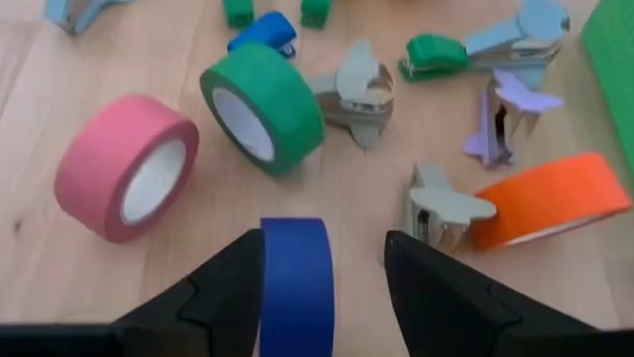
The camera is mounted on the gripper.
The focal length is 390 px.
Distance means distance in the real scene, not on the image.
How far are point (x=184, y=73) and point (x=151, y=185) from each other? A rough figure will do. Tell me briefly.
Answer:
roughly 82 millimetres
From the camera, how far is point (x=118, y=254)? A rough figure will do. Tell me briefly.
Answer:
180 millimetres.
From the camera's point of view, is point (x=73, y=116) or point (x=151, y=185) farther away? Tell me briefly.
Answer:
Point (x=73, y=116), by depth.
